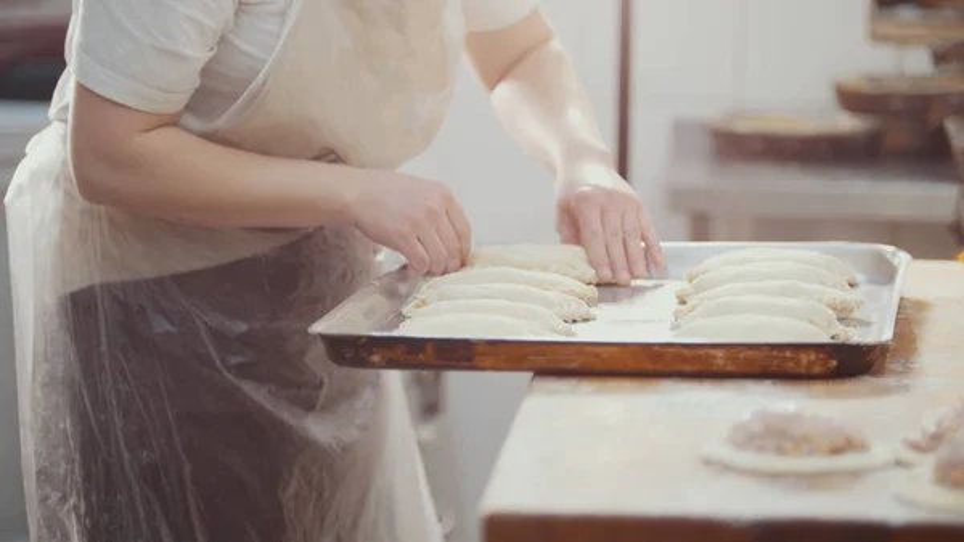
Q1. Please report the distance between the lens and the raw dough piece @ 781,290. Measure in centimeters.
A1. 203.1 centimeters.

